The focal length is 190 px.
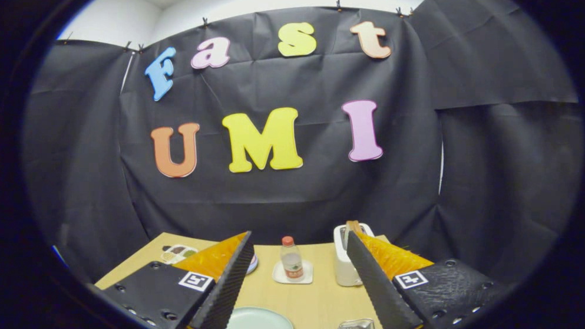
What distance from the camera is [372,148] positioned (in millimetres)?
791

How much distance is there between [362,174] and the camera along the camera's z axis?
81.2cm

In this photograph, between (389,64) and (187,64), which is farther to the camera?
(187,64)

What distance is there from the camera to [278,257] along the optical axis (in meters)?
0.67

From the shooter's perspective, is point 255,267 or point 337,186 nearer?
point 255,267

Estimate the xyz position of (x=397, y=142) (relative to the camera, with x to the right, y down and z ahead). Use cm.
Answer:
(48.0, -10.7, 77.2)

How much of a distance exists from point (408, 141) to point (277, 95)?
0.65 m

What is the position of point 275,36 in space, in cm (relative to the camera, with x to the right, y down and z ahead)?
(-10.0, -75.1, 75.8)

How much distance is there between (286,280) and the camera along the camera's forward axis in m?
0.51

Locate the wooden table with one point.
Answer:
[320,296]

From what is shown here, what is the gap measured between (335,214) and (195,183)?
693mm

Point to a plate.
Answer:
(258, 328)

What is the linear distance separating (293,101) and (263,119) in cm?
16.6

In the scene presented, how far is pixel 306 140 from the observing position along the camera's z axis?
0.82 metres

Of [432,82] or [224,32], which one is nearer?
[432,82]

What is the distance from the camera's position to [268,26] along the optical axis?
2.458 feet

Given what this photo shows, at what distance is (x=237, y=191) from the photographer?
85.2cm

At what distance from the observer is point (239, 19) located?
737mm

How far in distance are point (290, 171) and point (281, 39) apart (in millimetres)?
762
